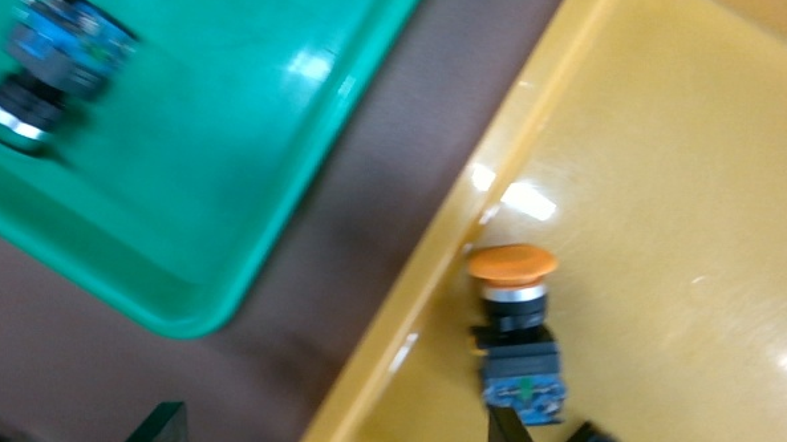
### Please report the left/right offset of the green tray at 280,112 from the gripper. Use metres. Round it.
Left: 0.03 m

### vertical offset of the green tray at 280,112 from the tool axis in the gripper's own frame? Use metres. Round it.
Up: 0.11 m

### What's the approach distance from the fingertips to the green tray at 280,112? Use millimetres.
98 mm

